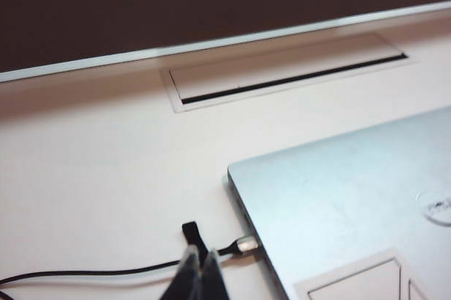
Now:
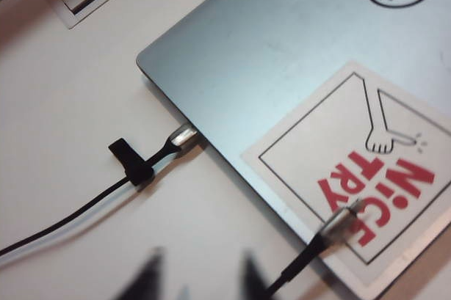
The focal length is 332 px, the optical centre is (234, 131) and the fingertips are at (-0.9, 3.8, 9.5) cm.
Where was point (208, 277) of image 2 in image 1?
out of view
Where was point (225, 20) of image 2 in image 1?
[304, 169]
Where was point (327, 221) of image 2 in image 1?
out of view
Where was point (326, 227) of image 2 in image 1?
out of view
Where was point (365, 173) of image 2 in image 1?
out of view
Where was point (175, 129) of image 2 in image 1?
[241, 235]
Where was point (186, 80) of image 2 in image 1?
[264, 202]
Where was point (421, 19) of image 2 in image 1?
[450, 240]
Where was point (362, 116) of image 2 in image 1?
[393, 296]
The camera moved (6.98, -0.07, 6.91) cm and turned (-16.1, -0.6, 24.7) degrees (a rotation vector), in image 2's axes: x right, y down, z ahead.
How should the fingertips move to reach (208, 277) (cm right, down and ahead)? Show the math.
Match in image 1: out of view, so can't triangulate
Estimated depth ≈ 18.6 cm
Right of the camera = (x − centre x) × depth / focal length = (208 − 234) × 18.6 / 332 = -1.5 cm
Down from the camera = (y − centre y) × depth / focal length = (277 − 131) × 18.6 / 332 = 8.2 cm
Offset = (right, down, depth) − fingertips = (-1.5, 8.2, 18.6) − (-0.9, 3.8, 9.5) = (-0.6, 4.4, 9.1) cm
Would closing now pinch that exact spot? no
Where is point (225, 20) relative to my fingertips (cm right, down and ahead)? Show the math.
Match in image 1: (304, 169)
Lens distortion: small
Without the rotation = (304, 169) rotated by (16.1, 0.6, -24.7) degrees = (298, 43)
Disparity in x = 298 − 225 = 73 px
Pixels from centre = 298 − 234 = 64 px
Depth = (focal length × move right − pixels from centre × move ahead) / disparity = (332 × 6.98 − 64 × 6.91) / 73 = (2317.36 − 442.24) / 73 = 1875.12 / 73 = 25.7 cm
Right of the camera = (x − centre x) × depth / focal length = (225 − 234) × 25.7 / 332 = -0.7 cm
Down from the camera = (y − centre y) × depth / focal length = (20 − 131) × 25.7 / 332 = -8.6 cm
Offset = (right, down, depth) − fingertips = (-0.7, -8.6, 25.7) − (-0.9, 3.8, 9.5) = (0.2, -12.4, 16.2) cm
Would closing now pinch that exact spot? no
